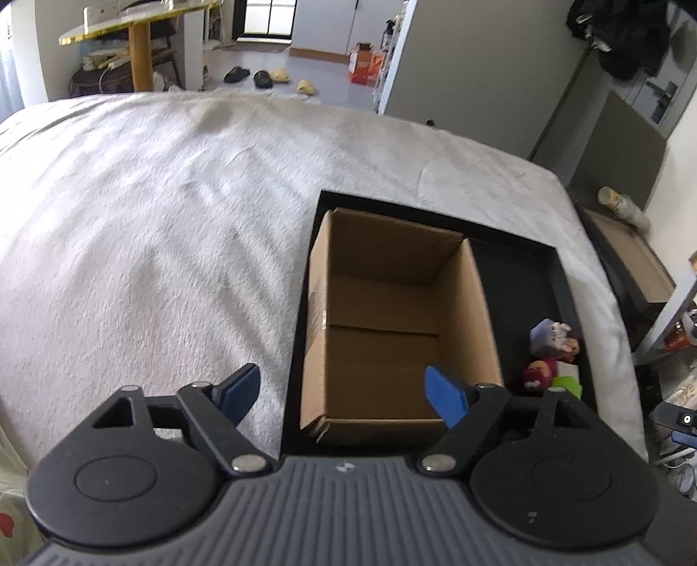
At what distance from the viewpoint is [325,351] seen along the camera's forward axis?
8.88 inches

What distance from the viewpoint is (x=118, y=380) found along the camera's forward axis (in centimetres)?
27.1

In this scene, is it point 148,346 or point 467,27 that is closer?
point 148,346

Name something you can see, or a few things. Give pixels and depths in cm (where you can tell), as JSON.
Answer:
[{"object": "round table", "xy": [130, 26]}, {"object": "white bedcover", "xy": [152, 227], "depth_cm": 38.6}, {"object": "black tray", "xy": [518, 270], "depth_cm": 45.9}]

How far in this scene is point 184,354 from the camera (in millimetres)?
304

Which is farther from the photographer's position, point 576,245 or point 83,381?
point 576,245

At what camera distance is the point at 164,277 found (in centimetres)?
34.7

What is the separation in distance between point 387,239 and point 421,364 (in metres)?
0.13

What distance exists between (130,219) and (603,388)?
29.54 inches

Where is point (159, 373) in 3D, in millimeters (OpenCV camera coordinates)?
(-189, 84, 287)

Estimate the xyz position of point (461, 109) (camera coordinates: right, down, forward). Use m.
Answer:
(0.607, -0.944, 1.425)

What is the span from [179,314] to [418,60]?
1545 mm

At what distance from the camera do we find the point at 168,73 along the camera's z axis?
1.19m

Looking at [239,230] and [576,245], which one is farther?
[576,245]

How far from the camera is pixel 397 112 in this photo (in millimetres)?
1503

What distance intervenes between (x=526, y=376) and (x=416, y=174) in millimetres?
408

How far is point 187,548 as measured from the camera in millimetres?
34

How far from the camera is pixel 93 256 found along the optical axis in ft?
1.12
